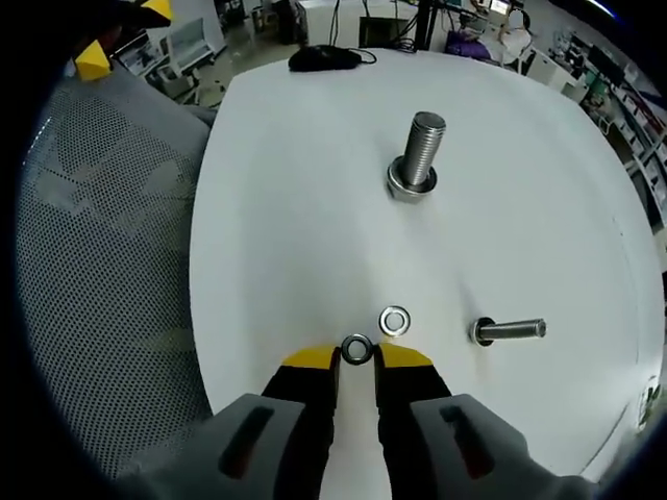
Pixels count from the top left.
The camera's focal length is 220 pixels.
Query: the depth at the white table at (282, 209)?
Result: Approx. 15.9cm.
Query: Quick check: how far is the small steel washer at (356, 348) from the spot at pixel (480, 149)?
Result: Approx. 22.0cm.
Query: How much is the distance from the white table at (282, 209) to the thinner stud at (509, 332)?
Result: Approx. 16.8cm.
Query: Does the large threaded stud at (417, 154) sit beyond the 20cm mark from the camera? True or false?
Result: False.
Query: For this photo, is the small steel washer at (356, 348) or the thinner stud at (509, 332) closer to the camera?
Result: The thinner stud.
Query: How far does the camera sit from the spot at pixel (372, 96)?
Result: Approx. 21.5cm.
Query: Which one is more distant from the lens: the spot at pixel (274, 207) or the spot at pixel (305, 100)?
Result: The spot at pixel (305, 100).
Query: 30cm — is the spot at pixel (463, 261) closer than that to the camera? True or false?
Result: True.
